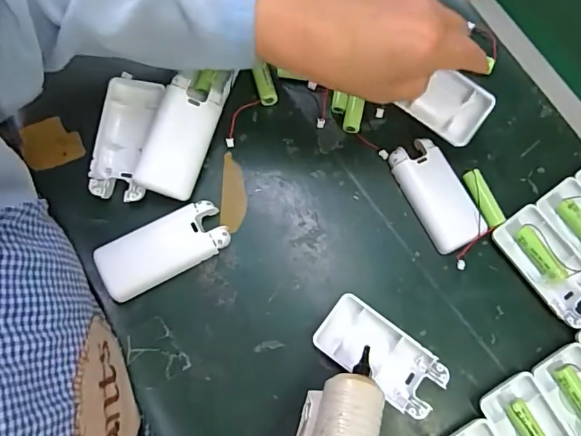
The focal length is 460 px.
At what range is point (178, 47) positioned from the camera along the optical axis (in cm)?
31.6

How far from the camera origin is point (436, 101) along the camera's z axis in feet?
1.151

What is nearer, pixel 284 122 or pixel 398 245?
pixel 398 245

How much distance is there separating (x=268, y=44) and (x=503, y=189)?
0.223 metres

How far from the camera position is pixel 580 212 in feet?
1.127

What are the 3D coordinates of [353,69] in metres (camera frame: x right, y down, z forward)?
(0.042, -0.096, 0.295)

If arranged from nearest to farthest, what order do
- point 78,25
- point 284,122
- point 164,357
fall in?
point 78,25, point 164,357, point 284,122

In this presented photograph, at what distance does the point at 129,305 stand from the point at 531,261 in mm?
309

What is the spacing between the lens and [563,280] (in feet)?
1.110

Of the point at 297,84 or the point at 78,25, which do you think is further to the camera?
the point at 297,84

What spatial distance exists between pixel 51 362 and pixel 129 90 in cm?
22.7

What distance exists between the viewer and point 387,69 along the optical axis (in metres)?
0.294

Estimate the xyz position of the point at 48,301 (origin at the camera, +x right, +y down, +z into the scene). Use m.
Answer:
(-0.124, 0.043, 0.255)

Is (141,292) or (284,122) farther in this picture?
(284,122)

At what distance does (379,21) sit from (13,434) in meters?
0.285

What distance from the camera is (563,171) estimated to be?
37.0 cm

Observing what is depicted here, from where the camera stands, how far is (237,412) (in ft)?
1.098

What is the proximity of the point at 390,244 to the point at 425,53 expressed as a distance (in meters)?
0.147

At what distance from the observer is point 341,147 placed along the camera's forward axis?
389 millimetres

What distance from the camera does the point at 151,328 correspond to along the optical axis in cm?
35.4

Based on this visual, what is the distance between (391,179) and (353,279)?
0.296 ft

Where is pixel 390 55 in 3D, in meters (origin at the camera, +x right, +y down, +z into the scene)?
(0.064, -0.103, 0.286)

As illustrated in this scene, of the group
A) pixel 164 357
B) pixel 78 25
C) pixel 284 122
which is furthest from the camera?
pixel 284 122
